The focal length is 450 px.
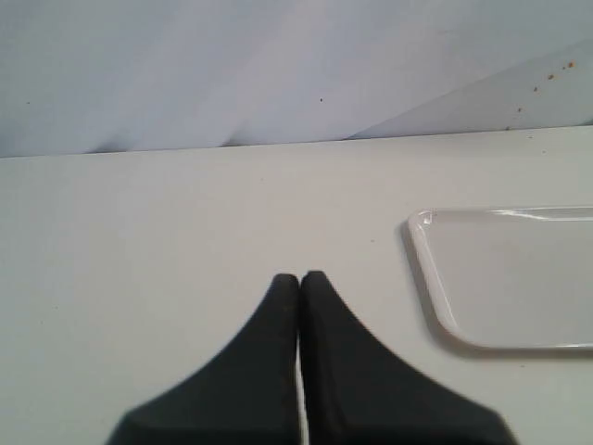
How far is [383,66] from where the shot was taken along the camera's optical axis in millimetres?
630

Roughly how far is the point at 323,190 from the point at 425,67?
23.3cm

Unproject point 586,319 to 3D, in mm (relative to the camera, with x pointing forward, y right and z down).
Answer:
(371, 235, 95)

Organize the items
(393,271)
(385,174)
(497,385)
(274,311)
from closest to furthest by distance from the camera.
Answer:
(274,311), (497,385), (393,271), (385,174)

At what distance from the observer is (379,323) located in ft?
1.231

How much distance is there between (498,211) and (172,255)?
353 millimetres

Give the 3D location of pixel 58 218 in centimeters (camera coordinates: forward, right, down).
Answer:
(55.4, -28.4, 2.0)

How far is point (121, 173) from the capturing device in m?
0.647

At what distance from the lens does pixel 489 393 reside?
1.036ft

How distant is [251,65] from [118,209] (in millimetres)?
260

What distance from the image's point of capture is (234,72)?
63.2cm

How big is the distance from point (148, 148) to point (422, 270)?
46.3 centimetres

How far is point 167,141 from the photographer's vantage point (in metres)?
0.695

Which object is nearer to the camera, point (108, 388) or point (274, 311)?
point (274, 311)

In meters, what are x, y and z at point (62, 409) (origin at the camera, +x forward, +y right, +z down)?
(0.325, -0.164, 0.146)

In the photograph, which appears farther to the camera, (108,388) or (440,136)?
(440,136)

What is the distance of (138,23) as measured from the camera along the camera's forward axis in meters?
0.594

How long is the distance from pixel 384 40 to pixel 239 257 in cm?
35.4

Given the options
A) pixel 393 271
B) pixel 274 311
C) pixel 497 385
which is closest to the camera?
pixel 274 311

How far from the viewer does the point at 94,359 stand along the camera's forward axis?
362 mm

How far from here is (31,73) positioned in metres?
0.633

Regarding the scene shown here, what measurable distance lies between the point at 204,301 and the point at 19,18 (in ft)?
1.515

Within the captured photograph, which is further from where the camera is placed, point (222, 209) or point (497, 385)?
point (222, 209)
